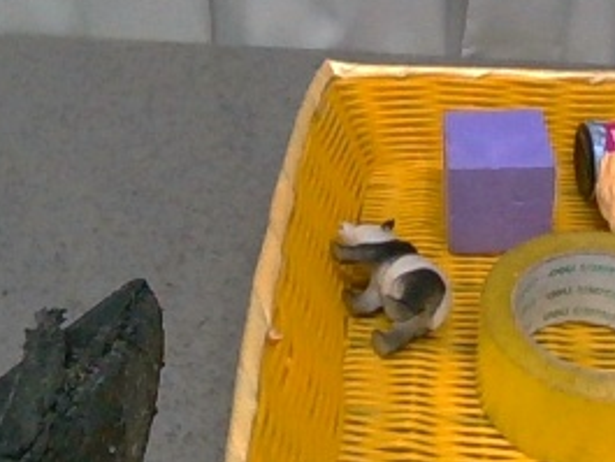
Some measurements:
[request] Find the distance between the tape @ x=599, y=347 and the camera.
[reply] Close to 462 mm.
[request] Guess how far the surface at x=237, y=237 is from the lens.
[reply] 554 mm from the camera.
[request] How far away does the surface at x=444, y=80 sit from the point where this was shot?
[reply] I'd estimate 576 mm.
[request] Work out whether the surface at x=613, y=386 or the surface at x=291, y=68 is the more distant one.
[reply] The farther one is the surface at x=291, y=68.
[request] closer one? the surface at x=309, y=29 / the surface at x=541, y=307
[reply] Pretty sure it's the surface at x=541, y=307.
[request] From where this photo was taken, how far away is the surface at x=316, y=135?
[reply] Somewhere near 535 mm.
[request] So how far is the surface at x=309, y=29 from the tape @ x=599, y=347?
[reply] About 377 mm.
